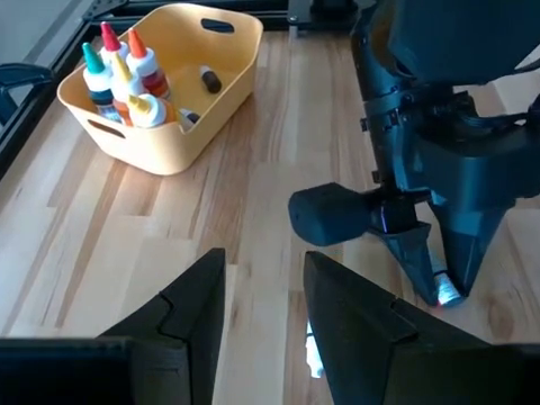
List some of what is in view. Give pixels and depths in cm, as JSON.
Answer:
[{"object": "orange bin", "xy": [168, 146], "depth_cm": 33.2}]

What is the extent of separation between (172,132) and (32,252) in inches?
6.86

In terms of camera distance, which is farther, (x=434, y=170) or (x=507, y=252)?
(x=507, y=252)

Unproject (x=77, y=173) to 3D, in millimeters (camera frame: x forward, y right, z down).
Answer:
(379, -210, -31)

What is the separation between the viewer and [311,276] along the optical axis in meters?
0.097

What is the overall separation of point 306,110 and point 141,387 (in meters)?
0.413

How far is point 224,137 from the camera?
40.4cm

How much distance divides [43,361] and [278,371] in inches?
9.84

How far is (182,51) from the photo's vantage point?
466mm

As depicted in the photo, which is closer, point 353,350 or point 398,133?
point 353,350

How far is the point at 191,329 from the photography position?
2.40 inches

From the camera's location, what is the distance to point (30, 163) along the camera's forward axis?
39.1 centimetres

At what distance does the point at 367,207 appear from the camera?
0.792 feet

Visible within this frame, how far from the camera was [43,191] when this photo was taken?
0.365 meters

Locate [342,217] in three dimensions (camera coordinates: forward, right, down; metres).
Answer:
(0.233, 0.045, 0.010)

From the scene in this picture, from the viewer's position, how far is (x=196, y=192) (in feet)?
1.176

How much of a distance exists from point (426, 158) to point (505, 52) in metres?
0.065

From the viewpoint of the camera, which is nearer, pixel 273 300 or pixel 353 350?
pixel 353 350
